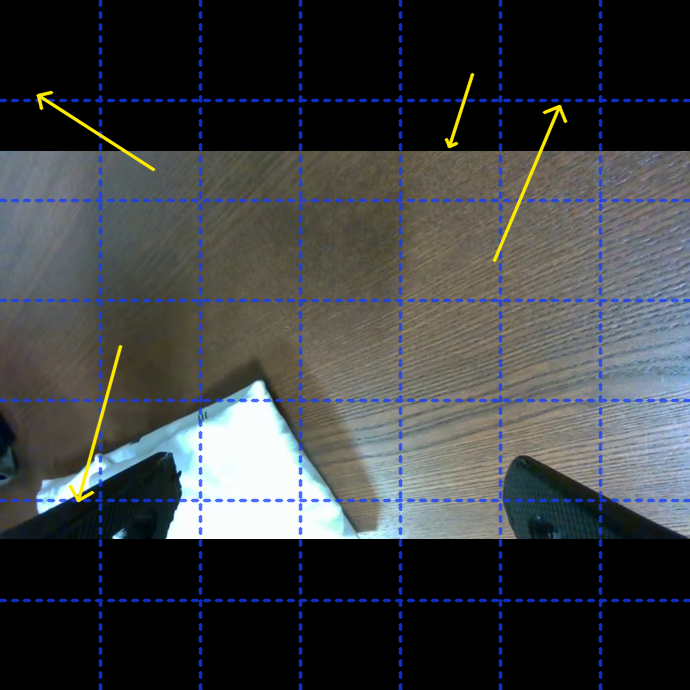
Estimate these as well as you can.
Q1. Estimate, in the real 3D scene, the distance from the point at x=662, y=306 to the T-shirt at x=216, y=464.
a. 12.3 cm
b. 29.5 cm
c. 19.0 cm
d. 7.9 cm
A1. b

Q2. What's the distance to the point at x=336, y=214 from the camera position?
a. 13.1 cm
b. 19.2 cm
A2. b

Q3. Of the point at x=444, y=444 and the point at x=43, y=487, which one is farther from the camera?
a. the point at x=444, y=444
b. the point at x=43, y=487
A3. b

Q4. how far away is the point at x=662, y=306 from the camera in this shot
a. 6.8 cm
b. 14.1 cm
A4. b

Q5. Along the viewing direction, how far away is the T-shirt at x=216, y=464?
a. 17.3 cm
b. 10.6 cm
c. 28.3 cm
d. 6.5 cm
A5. c

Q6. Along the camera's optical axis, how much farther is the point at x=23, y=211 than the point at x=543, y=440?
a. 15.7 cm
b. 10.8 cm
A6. a

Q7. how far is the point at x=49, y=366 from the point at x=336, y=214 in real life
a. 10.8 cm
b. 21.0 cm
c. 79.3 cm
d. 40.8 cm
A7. d

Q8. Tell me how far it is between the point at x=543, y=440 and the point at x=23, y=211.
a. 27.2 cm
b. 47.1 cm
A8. b

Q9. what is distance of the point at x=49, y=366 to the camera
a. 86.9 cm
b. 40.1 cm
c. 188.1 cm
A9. b

